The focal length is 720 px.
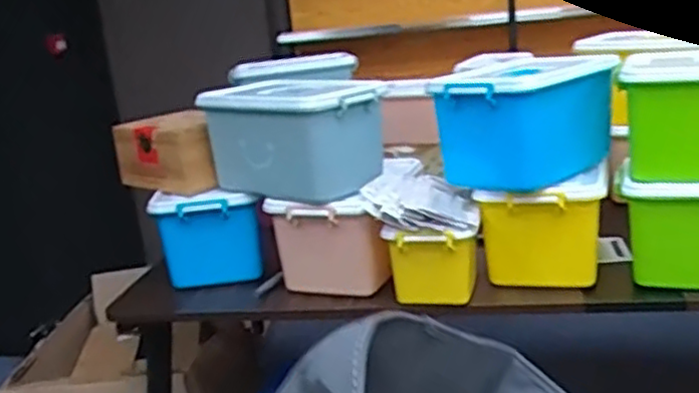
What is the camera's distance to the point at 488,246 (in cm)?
158.7

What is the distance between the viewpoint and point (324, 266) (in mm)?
1652

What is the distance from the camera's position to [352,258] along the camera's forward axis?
1607 millimetres

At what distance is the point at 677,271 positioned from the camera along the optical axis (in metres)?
1.478

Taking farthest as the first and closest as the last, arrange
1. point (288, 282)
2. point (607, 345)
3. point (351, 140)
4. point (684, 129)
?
point (607, 345) > point (288, 282) > point (351, 140) > point (684, 129)

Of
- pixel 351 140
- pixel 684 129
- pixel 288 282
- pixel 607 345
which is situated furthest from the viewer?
pixel 607 345

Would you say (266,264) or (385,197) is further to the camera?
(266,264)

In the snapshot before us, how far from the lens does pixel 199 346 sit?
7.229 ft

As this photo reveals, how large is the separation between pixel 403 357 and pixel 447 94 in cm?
98.3

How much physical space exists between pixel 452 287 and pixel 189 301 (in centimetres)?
65.0

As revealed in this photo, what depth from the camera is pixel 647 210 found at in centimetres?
148.1

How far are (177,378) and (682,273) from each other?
132.7cm

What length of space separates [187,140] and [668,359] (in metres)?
1.722

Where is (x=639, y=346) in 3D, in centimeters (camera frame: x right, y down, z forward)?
(95.0, 49.2, 235.2)

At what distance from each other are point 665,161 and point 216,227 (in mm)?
1005

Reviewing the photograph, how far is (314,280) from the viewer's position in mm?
1682

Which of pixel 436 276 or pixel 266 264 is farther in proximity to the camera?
pixel 266 264

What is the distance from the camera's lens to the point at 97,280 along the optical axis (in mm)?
2621

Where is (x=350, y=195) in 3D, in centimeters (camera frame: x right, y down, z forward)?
(0.1, -0.1, 157.2)

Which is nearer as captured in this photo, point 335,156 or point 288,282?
point 335,156

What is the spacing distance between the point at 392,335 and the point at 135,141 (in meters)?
1.489

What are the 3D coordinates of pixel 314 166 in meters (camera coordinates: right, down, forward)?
(-0.075, -0.064, 1.556)

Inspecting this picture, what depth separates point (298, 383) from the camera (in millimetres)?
494
